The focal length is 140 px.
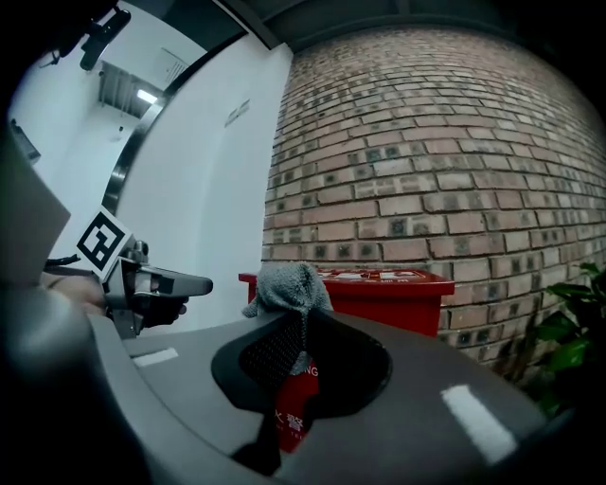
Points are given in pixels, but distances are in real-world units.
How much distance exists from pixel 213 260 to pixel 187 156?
40.8 centimetres

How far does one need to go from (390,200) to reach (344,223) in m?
0.147

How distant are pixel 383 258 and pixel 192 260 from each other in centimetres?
61.4

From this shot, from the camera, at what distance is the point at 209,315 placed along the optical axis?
0.414 meters

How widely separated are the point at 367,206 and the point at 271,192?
0.388 m

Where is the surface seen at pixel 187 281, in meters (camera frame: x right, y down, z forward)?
(-0.158, 0.058, 0.153)

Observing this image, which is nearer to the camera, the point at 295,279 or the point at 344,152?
the point at 295,279

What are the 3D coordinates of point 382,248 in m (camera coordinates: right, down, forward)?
(0.202, 0.027, 0.354)

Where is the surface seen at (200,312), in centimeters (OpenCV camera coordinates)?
(-38.4, 26.8, 41.6)

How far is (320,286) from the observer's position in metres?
0.111

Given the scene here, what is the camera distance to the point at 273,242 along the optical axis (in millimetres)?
529

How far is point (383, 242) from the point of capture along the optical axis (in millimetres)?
355

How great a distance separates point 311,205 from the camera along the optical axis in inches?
18.64

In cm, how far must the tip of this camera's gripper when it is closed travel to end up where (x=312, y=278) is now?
2.5

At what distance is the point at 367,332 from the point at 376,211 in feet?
1.208

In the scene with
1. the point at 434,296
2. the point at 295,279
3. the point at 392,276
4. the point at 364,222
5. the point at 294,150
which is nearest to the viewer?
the point at 295,279

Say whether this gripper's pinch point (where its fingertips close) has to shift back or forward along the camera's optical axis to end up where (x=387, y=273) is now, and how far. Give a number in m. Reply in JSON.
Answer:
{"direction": "forward", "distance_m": 0.149}

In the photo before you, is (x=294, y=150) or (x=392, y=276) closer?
(x=392, y=276)

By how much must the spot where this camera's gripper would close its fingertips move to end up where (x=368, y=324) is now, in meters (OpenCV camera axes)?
(0.046, 0.000, -0.030)

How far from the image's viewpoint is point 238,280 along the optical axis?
1.470 feet

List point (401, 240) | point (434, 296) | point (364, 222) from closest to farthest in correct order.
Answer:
point (434, 296) → point (401, 240) → point (364, 222)

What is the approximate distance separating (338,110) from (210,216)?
2.212 ft

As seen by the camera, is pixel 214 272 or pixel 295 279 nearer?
pixel 295 279

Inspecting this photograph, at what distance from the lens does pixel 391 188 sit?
0.358 metres

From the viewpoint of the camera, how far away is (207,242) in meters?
0.449

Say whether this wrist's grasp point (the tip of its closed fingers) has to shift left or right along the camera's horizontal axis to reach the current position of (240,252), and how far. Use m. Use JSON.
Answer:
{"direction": "left", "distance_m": 0.223}

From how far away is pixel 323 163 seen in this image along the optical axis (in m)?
0.477
